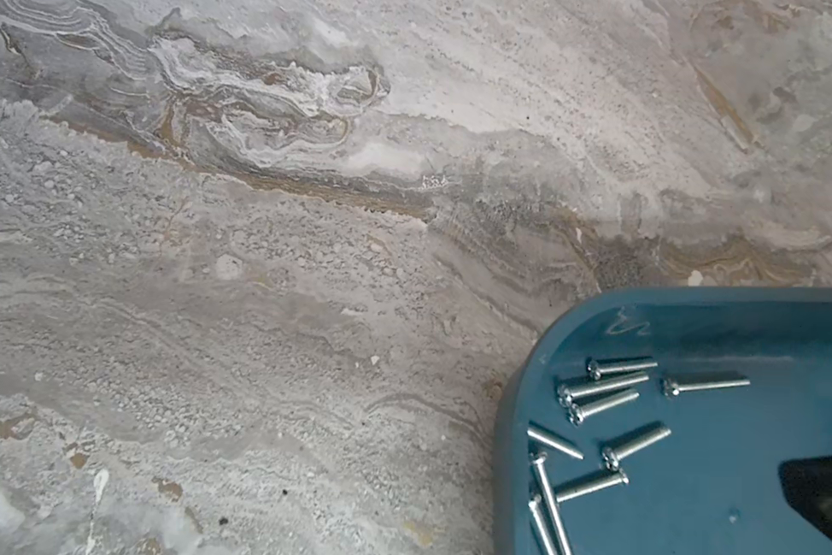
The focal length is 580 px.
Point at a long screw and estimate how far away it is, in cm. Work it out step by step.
Location: (659, 430)
Opposite edges: (603, 463), (671, 432)
Size in the image = sqrt((671 - 603)^2 + (463 - 432)^2) = 75 px
Actual size ≈ 3.4 cm
Distance = focal length * actual size / size in the image = 580 * 3.4 / 75 = 26.3 cm
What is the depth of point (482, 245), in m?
0.259
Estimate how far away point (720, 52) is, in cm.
31.0
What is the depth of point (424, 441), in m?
0.235
